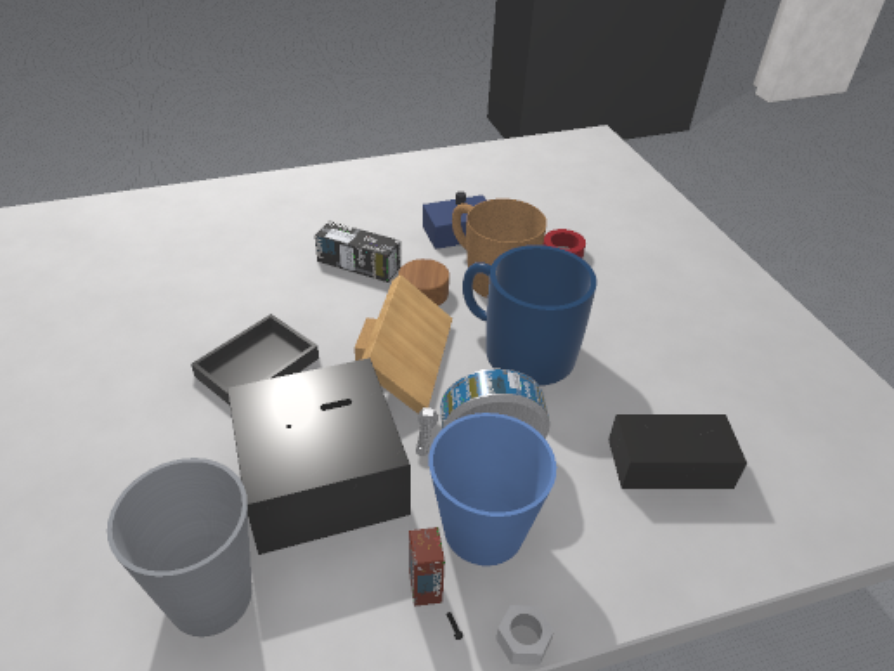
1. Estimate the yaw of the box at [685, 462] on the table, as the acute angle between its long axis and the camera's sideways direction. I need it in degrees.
2°
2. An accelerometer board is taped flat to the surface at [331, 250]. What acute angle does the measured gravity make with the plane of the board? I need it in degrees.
1°
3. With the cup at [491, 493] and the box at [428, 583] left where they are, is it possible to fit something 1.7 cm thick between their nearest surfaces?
nope
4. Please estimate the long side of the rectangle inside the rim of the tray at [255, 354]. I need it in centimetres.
8.8 cm
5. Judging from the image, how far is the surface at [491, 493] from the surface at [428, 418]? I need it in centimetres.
8.7 cm
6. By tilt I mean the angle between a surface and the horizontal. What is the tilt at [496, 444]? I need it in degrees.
81°
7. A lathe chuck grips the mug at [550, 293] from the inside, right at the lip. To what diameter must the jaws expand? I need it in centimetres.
8.3 cm
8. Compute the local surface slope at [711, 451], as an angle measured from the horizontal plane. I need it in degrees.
0°
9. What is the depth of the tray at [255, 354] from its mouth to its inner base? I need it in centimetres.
1.3 cm
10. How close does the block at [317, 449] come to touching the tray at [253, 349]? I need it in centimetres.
2.8 cm
